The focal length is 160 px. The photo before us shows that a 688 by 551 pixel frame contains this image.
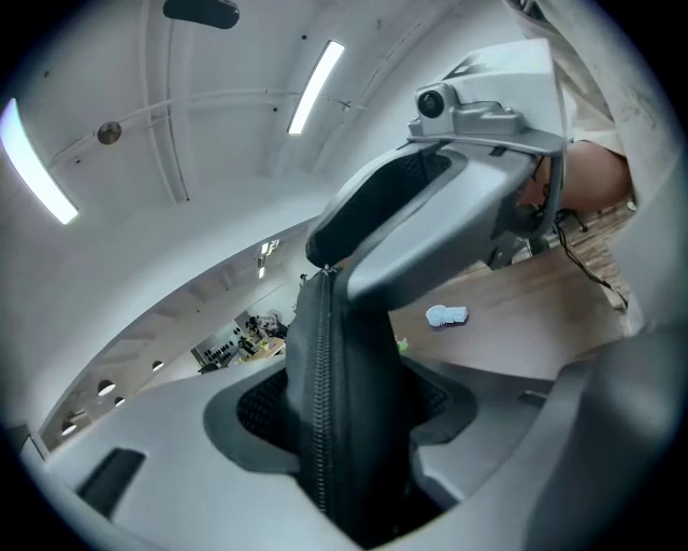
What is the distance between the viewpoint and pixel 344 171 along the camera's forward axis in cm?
310.7

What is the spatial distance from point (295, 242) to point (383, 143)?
4.127m

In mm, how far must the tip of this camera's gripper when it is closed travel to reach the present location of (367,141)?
3454

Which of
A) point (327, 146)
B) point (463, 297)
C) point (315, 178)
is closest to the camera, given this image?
point (463, 297)

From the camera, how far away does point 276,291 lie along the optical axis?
494.0 centimetres

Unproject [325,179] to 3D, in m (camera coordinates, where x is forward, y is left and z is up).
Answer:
(3.388, 0.393, 2.188)

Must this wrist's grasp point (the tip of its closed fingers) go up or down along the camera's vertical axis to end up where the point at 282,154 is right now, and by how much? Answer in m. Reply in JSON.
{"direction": "up", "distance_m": 2.061}

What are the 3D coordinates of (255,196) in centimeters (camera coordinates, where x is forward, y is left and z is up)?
(245.9, 150.7, 136.0)

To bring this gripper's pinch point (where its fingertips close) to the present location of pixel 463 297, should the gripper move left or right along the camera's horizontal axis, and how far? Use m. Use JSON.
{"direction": "right", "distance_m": 0.440}

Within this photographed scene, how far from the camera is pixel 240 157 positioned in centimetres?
203.2

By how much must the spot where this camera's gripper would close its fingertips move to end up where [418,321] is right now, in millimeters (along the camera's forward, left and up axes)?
(492, -297, -133)

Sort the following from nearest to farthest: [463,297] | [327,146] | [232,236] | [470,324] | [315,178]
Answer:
[470,324] → [463,297] → [232,236] → [327,146] → [315,178]

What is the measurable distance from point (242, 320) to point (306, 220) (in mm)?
3590

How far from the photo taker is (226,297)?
425.3 centimetres

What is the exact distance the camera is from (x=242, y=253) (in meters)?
2.226

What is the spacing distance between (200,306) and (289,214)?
3937mm

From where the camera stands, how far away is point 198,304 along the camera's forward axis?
379.4 centimetres

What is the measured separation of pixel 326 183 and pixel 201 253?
282.7 cm

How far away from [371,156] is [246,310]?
5.059 meters

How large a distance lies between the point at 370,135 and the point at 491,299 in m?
3.241

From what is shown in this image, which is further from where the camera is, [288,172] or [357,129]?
[288,172]

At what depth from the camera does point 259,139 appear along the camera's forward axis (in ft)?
6.370

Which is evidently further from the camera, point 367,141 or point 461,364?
point 367,141

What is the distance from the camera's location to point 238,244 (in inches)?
84.21

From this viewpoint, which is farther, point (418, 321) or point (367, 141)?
point (367, 141)

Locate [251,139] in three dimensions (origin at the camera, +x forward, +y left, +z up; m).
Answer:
(1.850, 1.393, 2.069)

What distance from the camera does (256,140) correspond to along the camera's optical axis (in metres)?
1.926
